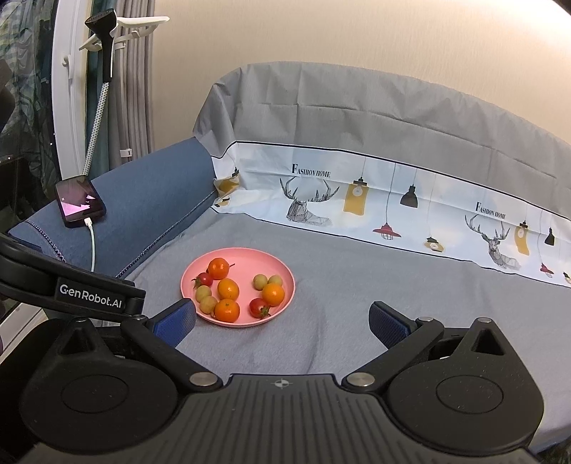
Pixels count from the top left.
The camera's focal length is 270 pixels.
**Question:** What's the camera's distance to the garment steamer near x=103, y=43 (centimetres)? Format: JSON
**Answer:** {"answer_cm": 53.4}

**Question:** Compute the depth of the orange near x=227, y=309 in camera coordinates. Give it in centimetres. Format: JSON
**Answer:** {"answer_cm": 39.2}

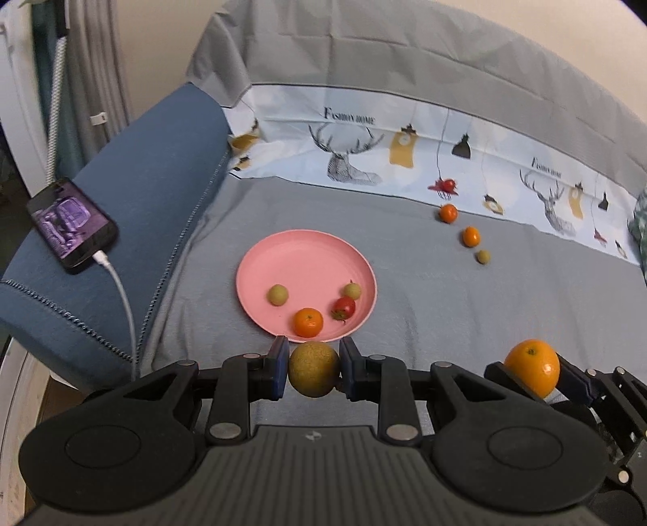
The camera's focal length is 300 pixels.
**Question:** What's the camera's distance to the orange fruit near x=448, y=213 (centimetres)? Format: JSON
**Answer:** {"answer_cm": 56.6}

**Question:** Compute the depth of the brownish-green round fruit near x=314, y=369 in camera coordinates. Give it in centimetres. Format: JSON
**Answer:** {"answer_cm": 12.5}

